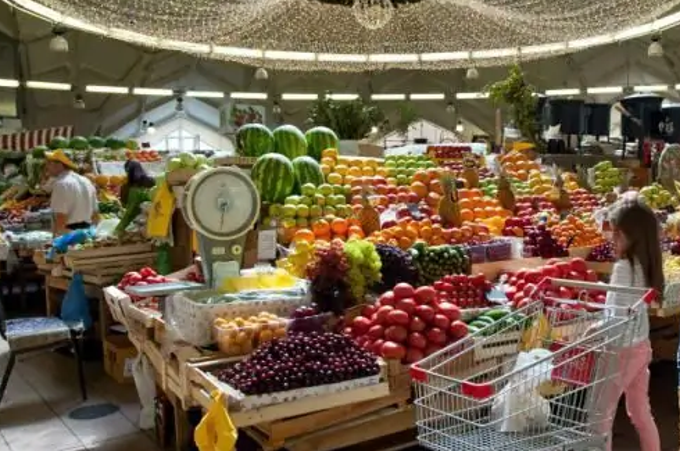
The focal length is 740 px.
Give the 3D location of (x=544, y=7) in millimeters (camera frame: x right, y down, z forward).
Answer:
(2326, -2476, 8244)

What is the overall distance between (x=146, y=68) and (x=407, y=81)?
8975 millimetres

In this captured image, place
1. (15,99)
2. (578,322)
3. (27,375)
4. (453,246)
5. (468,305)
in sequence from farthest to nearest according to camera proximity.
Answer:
(15,99) → (27,375) → (453,246) → (468,305) → (578,322)

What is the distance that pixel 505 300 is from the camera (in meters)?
4.03

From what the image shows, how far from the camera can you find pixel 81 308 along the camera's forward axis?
17.5ft

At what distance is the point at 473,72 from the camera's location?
1269cm

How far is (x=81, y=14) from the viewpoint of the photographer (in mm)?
6954

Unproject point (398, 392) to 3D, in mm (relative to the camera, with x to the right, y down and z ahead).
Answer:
(249, 699, 3125)

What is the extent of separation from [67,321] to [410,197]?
2639 millimetres

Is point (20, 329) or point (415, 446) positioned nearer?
point (415, 446)

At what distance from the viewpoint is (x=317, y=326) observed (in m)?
3.30

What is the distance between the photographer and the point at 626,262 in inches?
126

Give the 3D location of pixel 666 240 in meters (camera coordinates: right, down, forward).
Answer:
(2.45, 0.11, 5.49)

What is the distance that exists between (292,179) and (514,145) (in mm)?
3571

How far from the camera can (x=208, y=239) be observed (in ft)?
12.0

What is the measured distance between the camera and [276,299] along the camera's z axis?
3454 mm

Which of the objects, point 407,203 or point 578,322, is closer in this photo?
point 578,322

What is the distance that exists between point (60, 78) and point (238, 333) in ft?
69.8

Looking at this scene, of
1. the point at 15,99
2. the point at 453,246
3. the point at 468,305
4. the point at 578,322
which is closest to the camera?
the point at 578,322

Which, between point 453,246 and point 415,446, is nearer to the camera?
point 415,446

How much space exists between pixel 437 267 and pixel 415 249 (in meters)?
0.16

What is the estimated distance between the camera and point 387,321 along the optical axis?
322 centimetres

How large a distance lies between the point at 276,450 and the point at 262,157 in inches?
104
